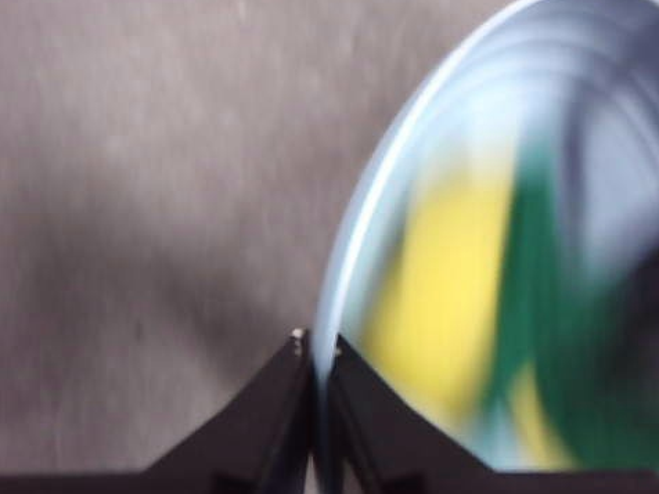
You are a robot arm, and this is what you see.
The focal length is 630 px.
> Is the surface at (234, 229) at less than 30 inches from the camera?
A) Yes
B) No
A) Yes
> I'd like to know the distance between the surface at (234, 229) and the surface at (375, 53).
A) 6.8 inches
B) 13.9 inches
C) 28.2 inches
A) 6.8 inches
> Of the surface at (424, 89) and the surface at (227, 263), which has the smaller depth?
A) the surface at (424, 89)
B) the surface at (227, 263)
A) the surface at (424, 89)
